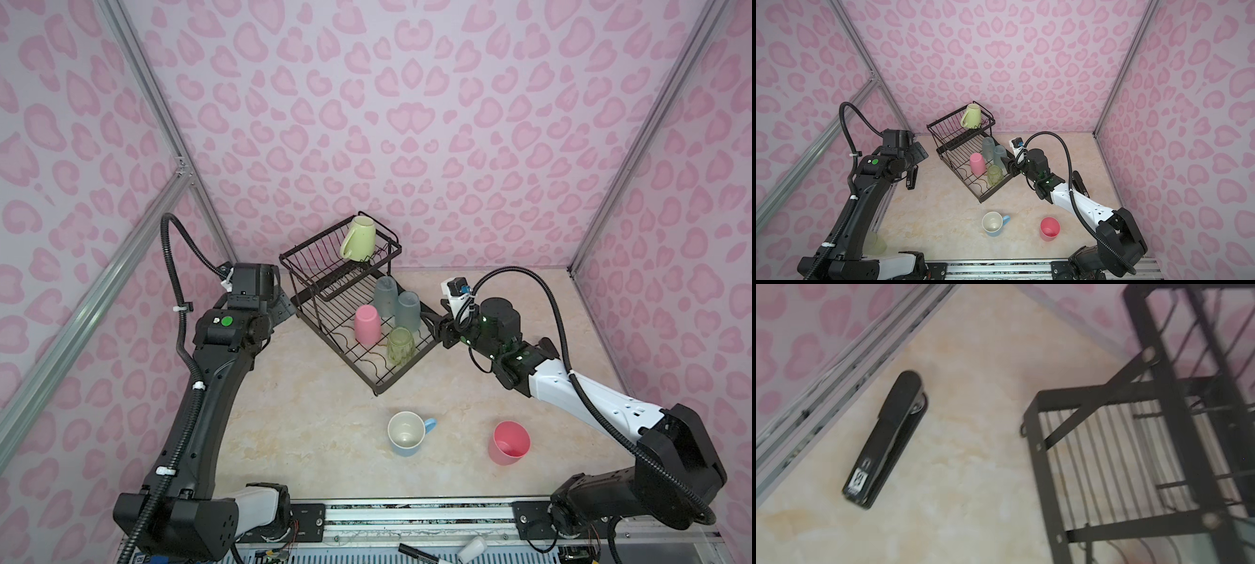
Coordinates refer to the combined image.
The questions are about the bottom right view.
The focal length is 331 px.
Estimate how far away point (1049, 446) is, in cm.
36.3
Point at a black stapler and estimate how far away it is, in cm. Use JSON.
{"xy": [885, 440], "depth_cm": 35.4}
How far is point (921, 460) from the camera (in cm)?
40.4
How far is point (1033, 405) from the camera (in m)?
0.39
